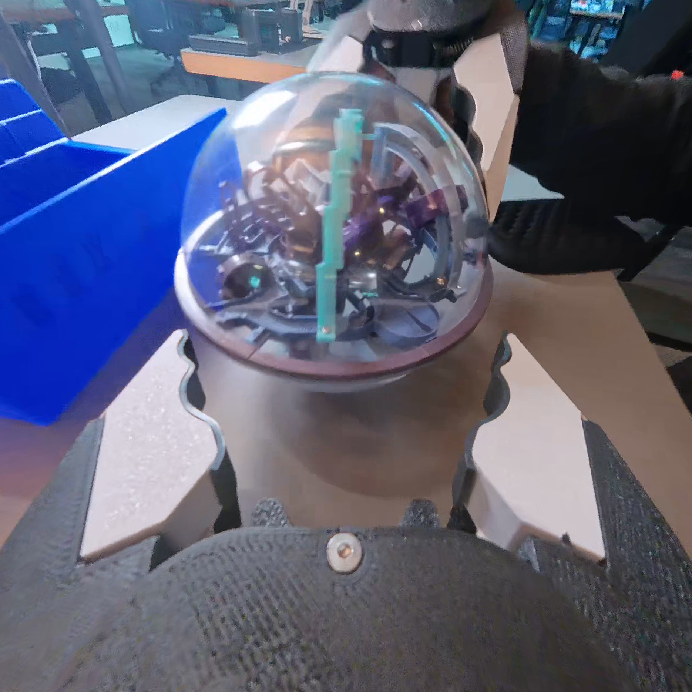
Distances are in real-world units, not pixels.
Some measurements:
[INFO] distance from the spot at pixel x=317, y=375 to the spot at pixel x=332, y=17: 235.2in
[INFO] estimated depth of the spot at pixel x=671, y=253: 69.0in
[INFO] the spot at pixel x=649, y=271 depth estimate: 64.3in
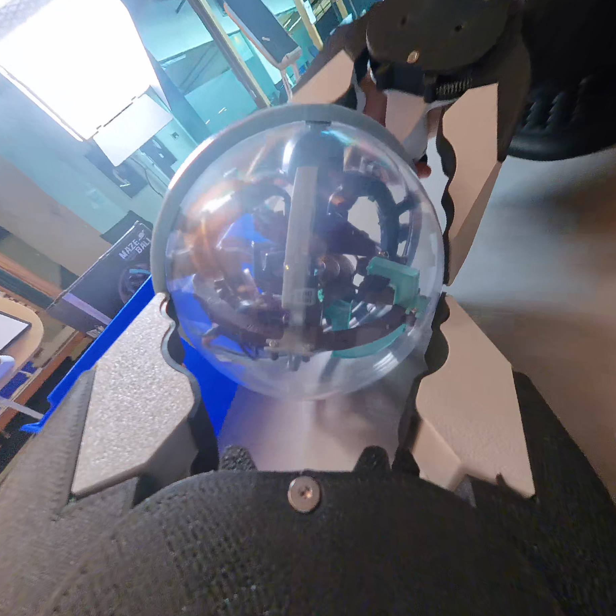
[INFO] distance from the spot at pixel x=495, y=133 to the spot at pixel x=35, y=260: 229.3in
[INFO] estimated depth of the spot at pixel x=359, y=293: 4.5in
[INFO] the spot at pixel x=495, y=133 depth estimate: 5.4in
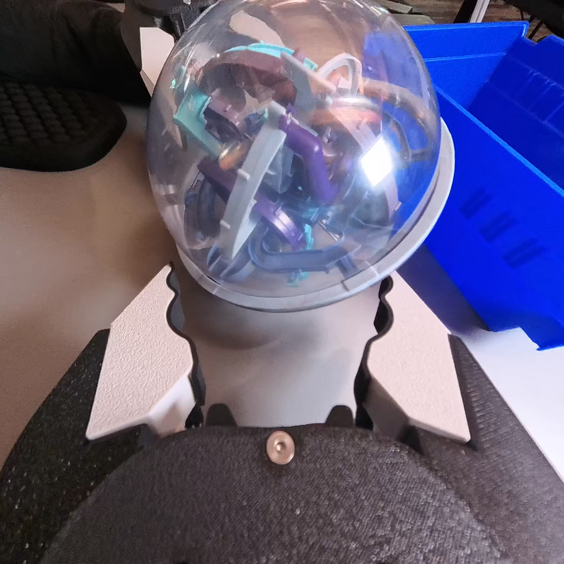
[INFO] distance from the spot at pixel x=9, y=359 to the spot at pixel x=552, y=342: 14.3in
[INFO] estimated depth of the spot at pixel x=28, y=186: 9.1in
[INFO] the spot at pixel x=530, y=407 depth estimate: 6.8in
